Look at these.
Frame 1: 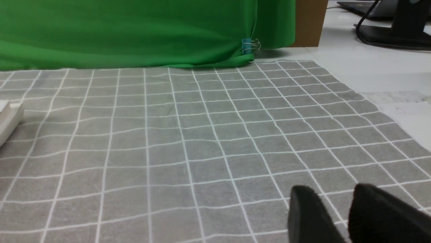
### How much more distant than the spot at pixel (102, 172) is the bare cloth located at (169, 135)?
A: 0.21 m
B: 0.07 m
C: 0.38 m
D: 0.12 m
B

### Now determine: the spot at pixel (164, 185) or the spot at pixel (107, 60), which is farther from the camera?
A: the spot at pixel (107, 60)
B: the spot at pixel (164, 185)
A

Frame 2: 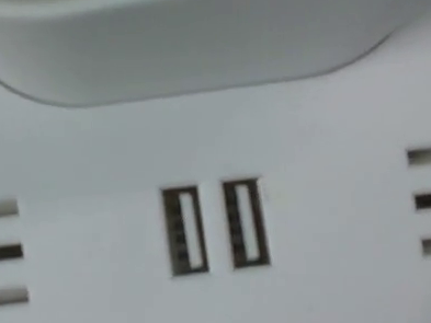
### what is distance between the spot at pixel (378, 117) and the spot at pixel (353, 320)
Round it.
0.03 m.

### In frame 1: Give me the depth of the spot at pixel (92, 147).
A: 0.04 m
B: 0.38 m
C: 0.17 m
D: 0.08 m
B

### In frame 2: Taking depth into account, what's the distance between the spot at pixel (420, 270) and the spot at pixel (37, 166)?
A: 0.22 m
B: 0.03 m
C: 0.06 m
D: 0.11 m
C

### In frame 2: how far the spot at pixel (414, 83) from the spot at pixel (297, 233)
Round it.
0.03 m.

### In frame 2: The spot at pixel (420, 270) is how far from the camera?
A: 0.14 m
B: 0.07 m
A

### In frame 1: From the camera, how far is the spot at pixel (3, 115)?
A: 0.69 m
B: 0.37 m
B

